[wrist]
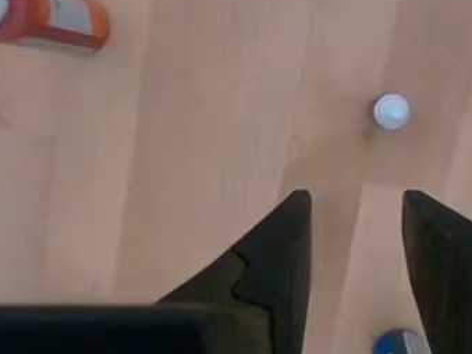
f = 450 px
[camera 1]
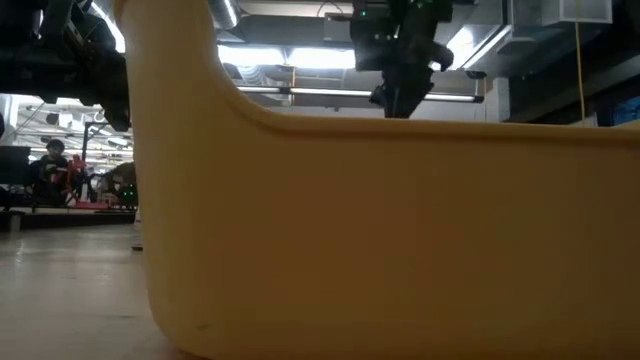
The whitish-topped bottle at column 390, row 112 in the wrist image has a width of two centimetres.
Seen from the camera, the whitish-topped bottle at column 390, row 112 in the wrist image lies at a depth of twenty-three centimetres.
